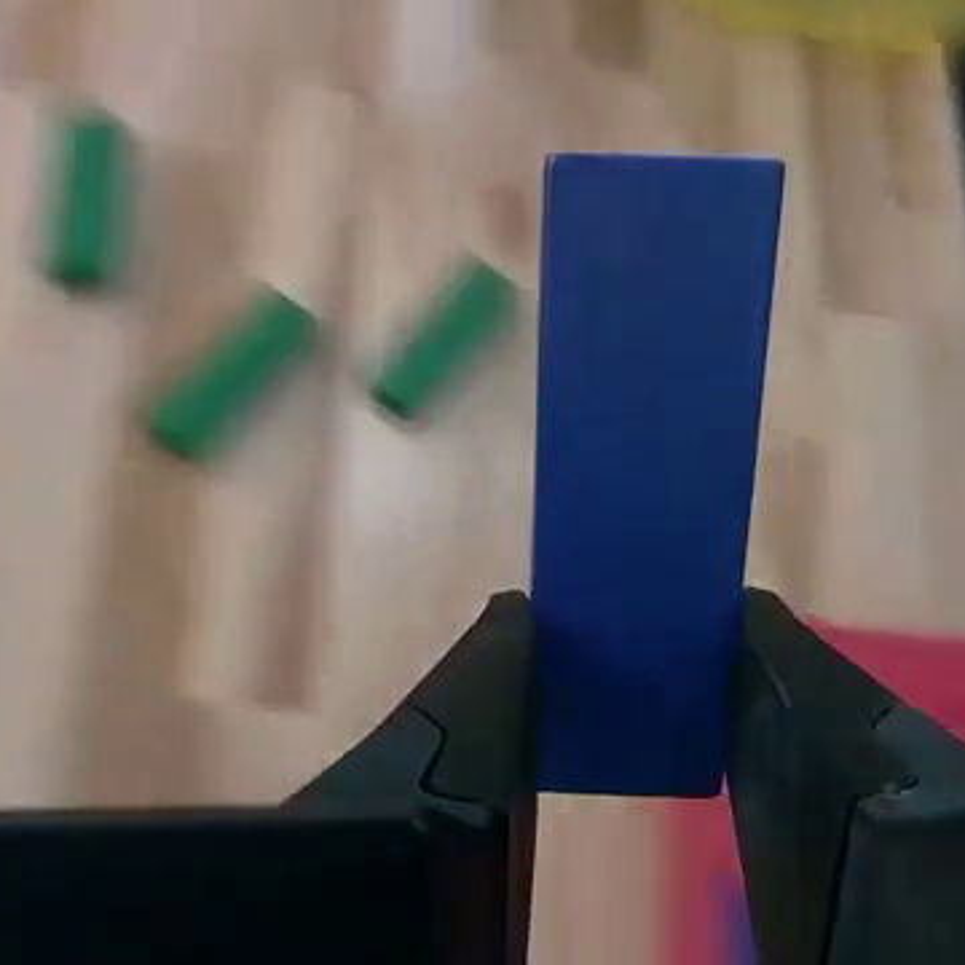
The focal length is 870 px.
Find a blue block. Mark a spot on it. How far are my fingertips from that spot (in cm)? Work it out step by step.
Where the fingertips would meet: at (622, 641), depth ≈ 11.0 cm
Blue block: at (658, 223), depth ≈ 8.8 cm
Ahead = object depth - fingertip depth = 8.8 - 11.0 = -2.2 cm
Right of the fingertips ≈ 0.2 cm
Down from the fingertips ≈ -4.6 cm
Total distance = √(ahead² + right² + down²) = √((-2.2)² + 0.2² + (-4.6)²) = 5.1 cm
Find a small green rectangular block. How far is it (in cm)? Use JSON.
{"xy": [87, 253], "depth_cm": 33.6}
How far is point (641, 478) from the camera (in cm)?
9.3
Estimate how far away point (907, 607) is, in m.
0.39
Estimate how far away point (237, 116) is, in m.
0.39
